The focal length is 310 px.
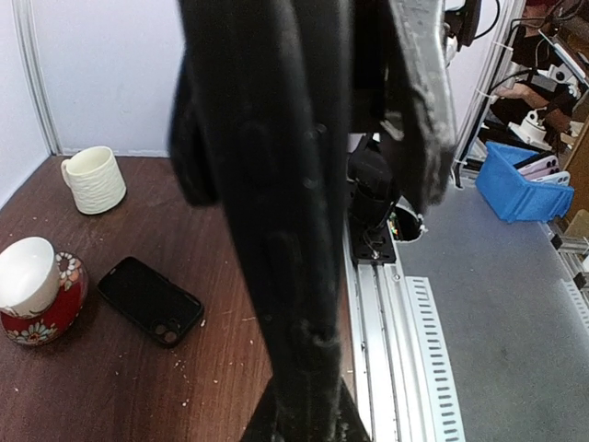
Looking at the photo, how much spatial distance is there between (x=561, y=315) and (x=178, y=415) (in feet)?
2.000

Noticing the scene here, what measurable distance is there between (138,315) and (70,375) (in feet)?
0.395

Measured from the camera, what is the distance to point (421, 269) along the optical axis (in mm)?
454

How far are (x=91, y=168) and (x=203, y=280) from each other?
307 millimetres

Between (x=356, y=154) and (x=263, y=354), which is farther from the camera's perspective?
(x=356, y=154)

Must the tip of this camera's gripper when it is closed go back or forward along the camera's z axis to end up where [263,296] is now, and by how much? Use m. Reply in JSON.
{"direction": "back", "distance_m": 0.045}

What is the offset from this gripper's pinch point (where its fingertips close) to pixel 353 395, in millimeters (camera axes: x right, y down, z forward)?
(56, 132, 218)

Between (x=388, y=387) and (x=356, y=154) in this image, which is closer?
(x=388, y=387)

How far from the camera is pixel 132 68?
0.524 metres

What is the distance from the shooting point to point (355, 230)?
1.593 ft

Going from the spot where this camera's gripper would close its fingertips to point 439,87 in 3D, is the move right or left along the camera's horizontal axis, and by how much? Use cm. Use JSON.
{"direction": "right", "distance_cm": 2.5}

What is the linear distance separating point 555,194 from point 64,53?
1141mm

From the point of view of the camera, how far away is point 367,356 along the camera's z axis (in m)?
0.346

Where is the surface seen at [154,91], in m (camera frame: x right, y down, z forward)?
(-0.317, -0.295, 0.565)

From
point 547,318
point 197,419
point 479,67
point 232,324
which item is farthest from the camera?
point 479,67

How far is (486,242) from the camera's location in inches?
20.43

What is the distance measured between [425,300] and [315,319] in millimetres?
411

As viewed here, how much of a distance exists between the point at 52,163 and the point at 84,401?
0.583 meters

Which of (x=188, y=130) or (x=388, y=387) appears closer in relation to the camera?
(x=188, y=130)

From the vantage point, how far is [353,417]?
6.7cm

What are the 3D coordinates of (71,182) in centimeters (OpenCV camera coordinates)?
(-38.9, -8.0, 41.7)

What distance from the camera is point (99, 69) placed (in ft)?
1.692

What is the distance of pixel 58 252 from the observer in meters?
0.372

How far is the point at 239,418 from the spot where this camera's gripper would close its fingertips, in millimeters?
243

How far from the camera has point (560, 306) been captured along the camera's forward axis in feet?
1.374

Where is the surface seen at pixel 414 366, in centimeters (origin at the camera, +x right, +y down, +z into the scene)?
(13.6, 16.7, 33.7)

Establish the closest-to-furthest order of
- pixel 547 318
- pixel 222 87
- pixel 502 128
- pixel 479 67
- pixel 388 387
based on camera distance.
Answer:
1. pixel 222 87
2. pixel 388 387
3. pixel 547 318
4. pixel 479 67
5. pixel 502 128
